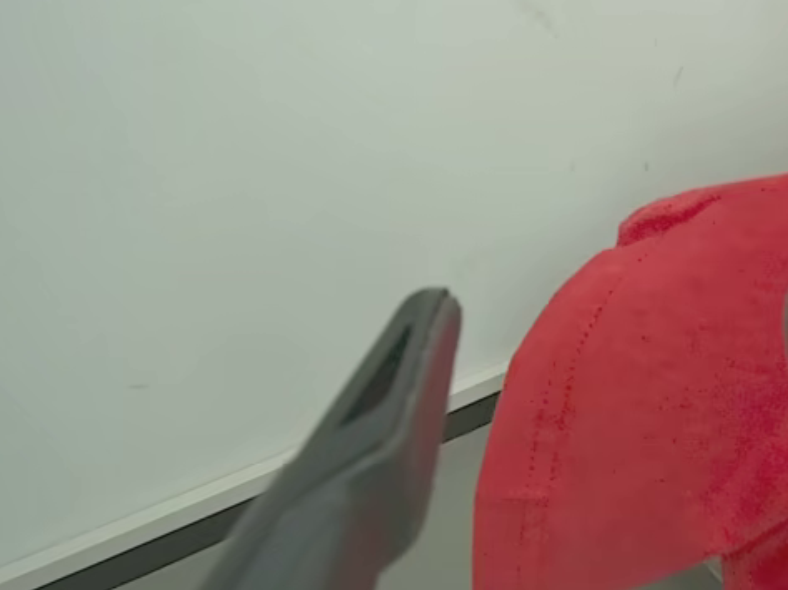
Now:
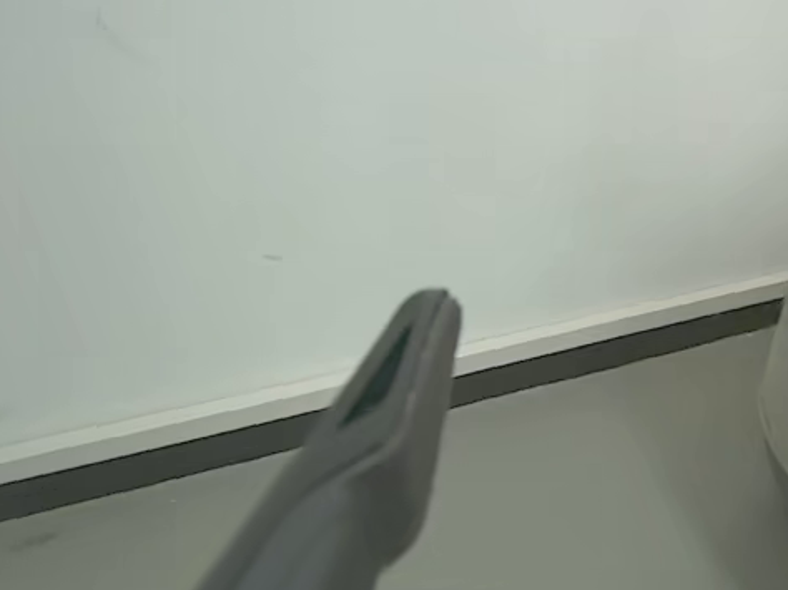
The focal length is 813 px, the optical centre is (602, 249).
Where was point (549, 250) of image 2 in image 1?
hidden
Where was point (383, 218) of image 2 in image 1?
[253, 327]
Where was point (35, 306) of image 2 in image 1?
out of view
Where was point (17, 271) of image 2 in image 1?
out of view
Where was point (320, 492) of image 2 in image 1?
on the gripper
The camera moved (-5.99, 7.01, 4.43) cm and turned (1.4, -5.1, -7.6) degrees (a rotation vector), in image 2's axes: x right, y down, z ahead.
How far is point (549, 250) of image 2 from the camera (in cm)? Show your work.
Match in image 1: hidden, so can't triangulate
Estimated depth ≈ 73.4 cm
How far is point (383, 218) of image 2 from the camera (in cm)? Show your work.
Match in image 1: (253, 327)
Lens distortion: small
Corrected for the turn = (253, 327) rotated by (-1.4, 5.1, 7.6) degrees = (327, 303)
Shift in y = 303 - 218 = 85 px
Pixels from centre = 303 - 249 = 54 px
Depth = (focal length * move down - pixels from centre * move ahead) / shift = (813 * 7.01 - 54 * 4.43) / 85 = (5699.13 - 239.22) / 85 = 5459.91 / 85 = 64.2 cm
